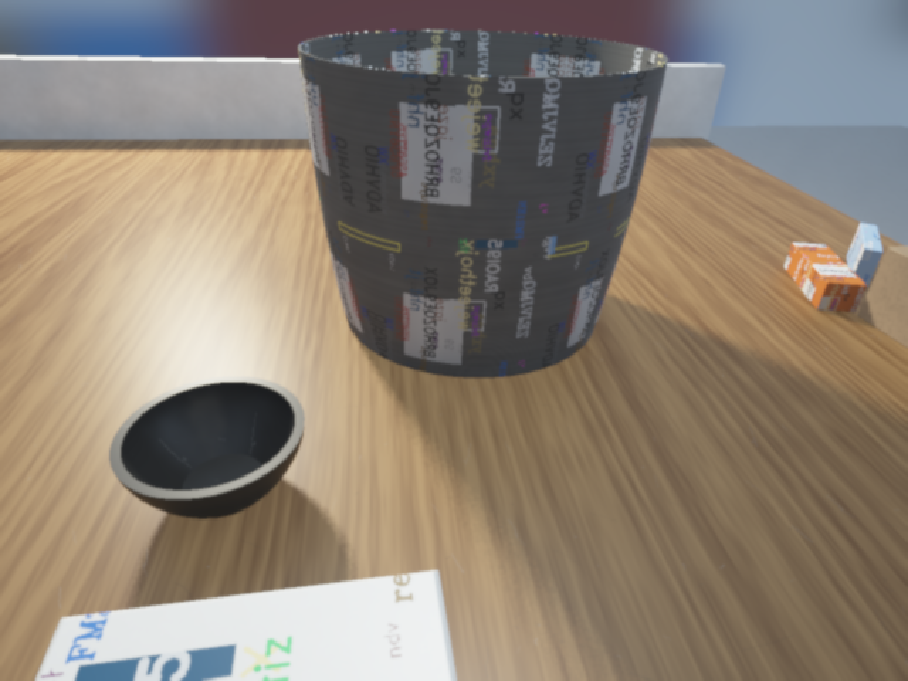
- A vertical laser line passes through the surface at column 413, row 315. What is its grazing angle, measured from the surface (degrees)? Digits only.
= 7
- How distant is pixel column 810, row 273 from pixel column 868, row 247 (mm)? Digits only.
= 61
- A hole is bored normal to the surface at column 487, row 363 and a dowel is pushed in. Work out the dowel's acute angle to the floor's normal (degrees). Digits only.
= 81
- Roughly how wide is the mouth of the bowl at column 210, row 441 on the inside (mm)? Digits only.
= 79
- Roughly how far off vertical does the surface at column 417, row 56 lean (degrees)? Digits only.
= 1
